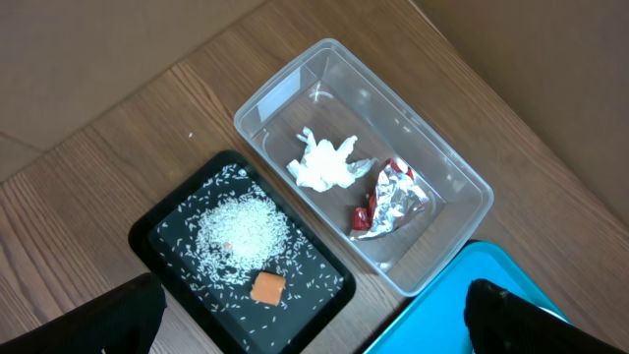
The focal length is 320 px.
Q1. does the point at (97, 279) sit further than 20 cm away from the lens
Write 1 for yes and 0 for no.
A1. 1

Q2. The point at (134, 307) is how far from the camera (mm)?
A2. Maybe 80 mm.

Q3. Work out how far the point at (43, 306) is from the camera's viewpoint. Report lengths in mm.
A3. I'd say 420 mm.

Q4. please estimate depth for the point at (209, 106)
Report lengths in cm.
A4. Depth: 49.8 cm.

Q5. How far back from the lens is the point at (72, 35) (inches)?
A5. The point at (72, 35) sits about 13.6 in away.

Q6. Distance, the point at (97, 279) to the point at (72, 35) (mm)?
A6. That's roughly 309 mm.

